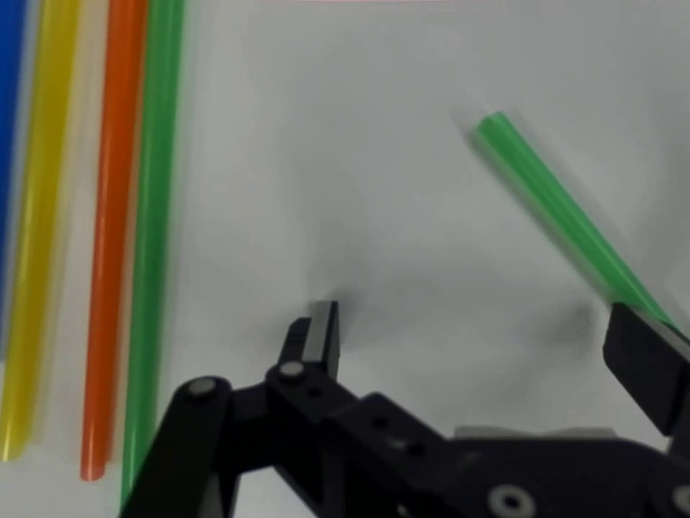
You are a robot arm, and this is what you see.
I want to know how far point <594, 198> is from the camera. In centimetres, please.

14.4 centimetres

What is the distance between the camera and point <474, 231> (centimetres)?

14.7 centimetres

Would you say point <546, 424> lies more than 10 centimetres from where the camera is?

Yep

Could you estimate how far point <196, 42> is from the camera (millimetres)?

127 millimetres

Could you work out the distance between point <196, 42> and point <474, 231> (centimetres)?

9.2 centimetres

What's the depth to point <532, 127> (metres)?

0.136 metres

